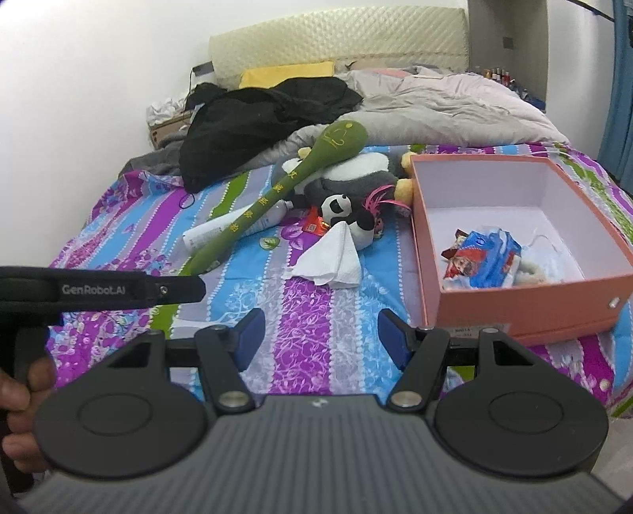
### Given the point at (108, 119) and the point at (429, 42), return the one closer to the camera.
The point at (108, 119).

### The point at (226, 68) — depth? No need to be exact.
6 feet.

### Give the 3D distance separating the point at (370, 129) and the point at (226, 68). No need to be exact.
5 feet.

